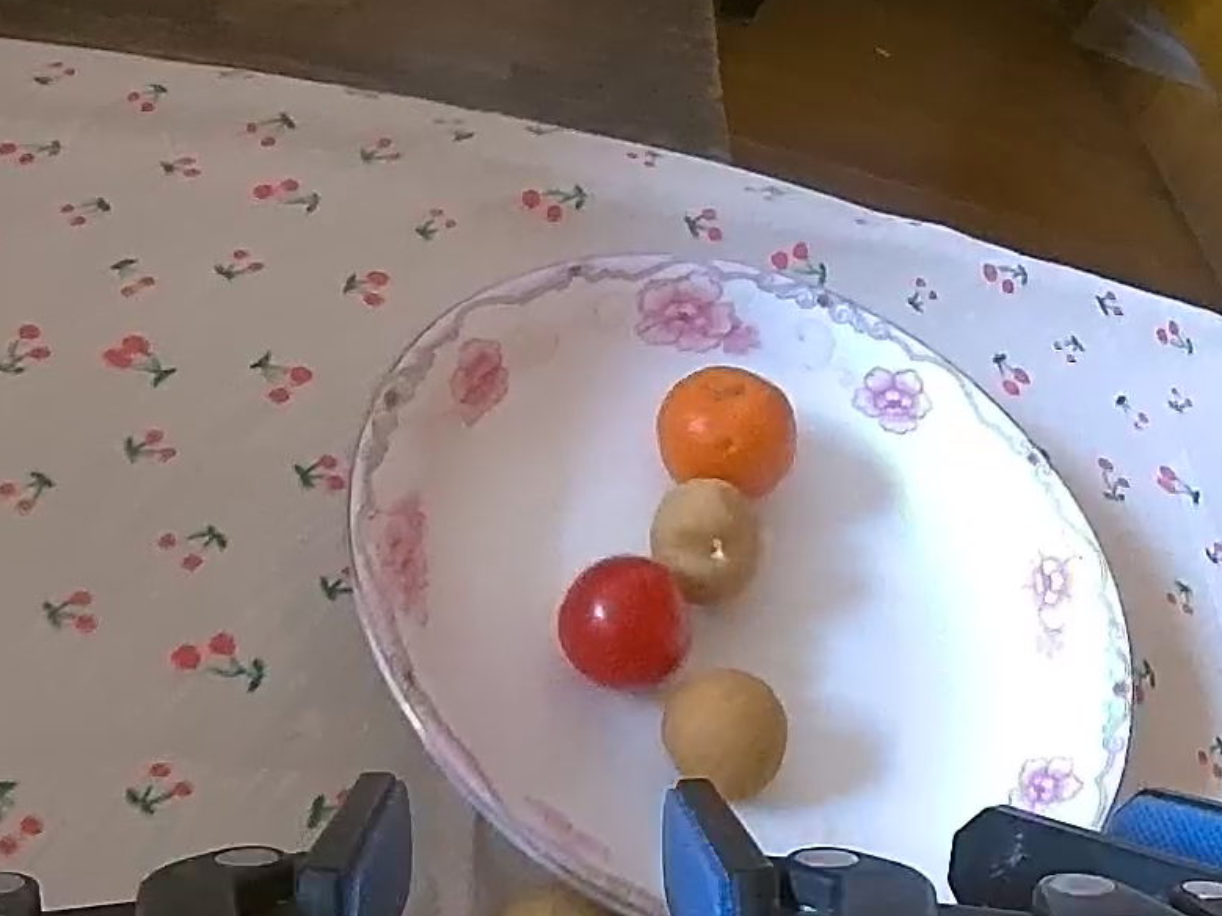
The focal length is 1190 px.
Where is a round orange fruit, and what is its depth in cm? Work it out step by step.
Pixel: (725, 419)
Opposite edges: (658, 412), (795, 444)
Size in pixels = √((795 - 658)² + (444 - 412)²) = 141 px
Physical size ≈ 3.4 cm
Depth = focal length × physical size / size in pixels = 1190 × 3.4 / 141 = 28.7 cm
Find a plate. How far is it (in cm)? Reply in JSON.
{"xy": [935, 610], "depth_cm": 28.3}
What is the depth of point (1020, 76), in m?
1.055
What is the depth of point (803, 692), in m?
0.261
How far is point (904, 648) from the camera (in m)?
0.274
